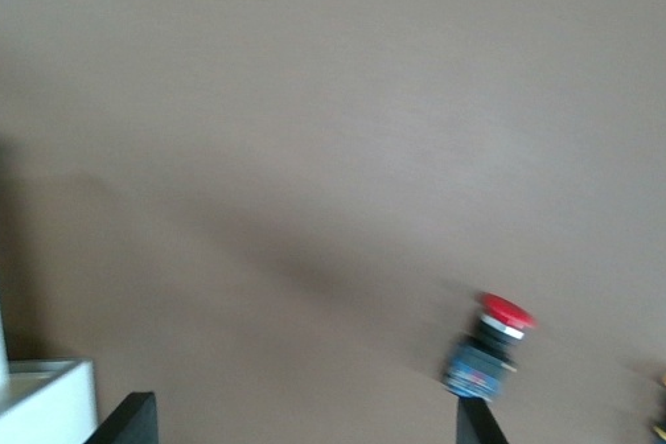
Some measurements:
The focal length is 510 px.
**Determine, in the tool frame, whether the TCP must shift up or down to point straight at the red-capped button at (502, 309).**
The gripper should go down.

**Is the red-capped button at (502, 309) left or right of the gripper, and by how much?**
Something like 128 mm right.

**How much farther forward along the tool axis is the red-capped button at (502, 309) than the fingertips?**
The red-capped button at (502, 309): 209 mm.

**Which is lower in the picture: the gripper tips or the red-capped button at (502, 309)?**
The gripper tips are lower in the picture.

